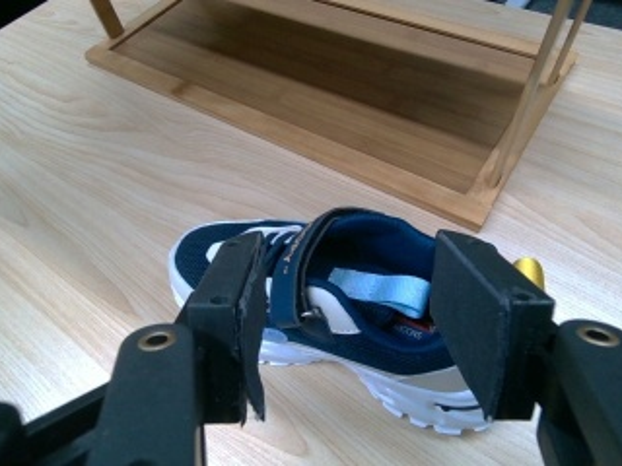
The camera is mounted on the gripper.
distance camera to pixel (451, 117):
36.8 centimetres
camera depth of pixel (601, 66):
39.0 centimetres
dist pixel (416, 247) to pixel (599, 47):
34.7 centimetres
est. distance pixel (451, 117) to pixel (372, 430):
26.4 centimetres
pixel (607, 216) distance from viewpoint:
30.3 centimetres
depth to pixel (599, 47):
40.5 centimetres
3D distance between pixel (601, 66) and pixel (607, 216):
17.7 centimetres
